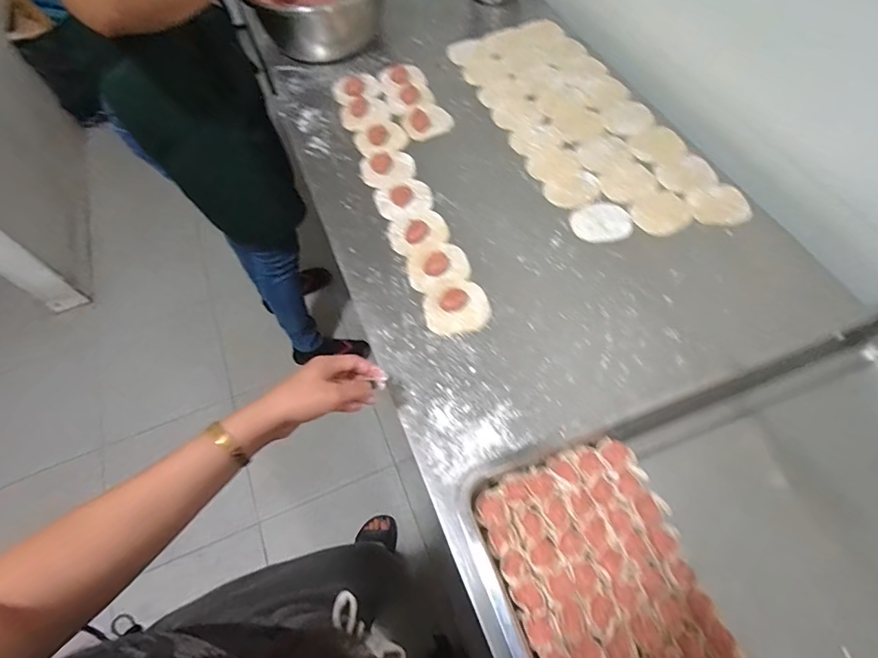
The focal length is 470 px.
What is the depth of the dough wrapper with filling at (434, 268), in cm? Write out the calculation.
Endpoints: (408, 278), (468, 258)
True span ≈ 9.0 cm
Apparent span = √((468 - 408)² + (278 - 258)²) = 63 px
Depth = focal length · true span / apparent span = 470 · 9.0 / 63 = 67.1 cm
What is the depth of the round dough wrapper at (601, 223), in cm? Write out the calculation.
Endpoints: (571, 229), (631, 217)
True span ≈ 9.1 cm
Apparent span = √((631 - 571)² + (229 - 217)²) = 61 px
Depth = focal length · true span / apparent span = 470 · 9.1 / 61 = 70.1 cm
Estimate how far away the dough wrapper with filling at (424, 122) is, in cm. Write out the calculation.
Endpoints: (400, 122), (454, 122)
True span ≈ 9.5 cm
Apparent span = 454 - 400 = 54 px
Depth = focal length · true span / apparent span = 470 · 9.5 / 54 = 82.7 cm
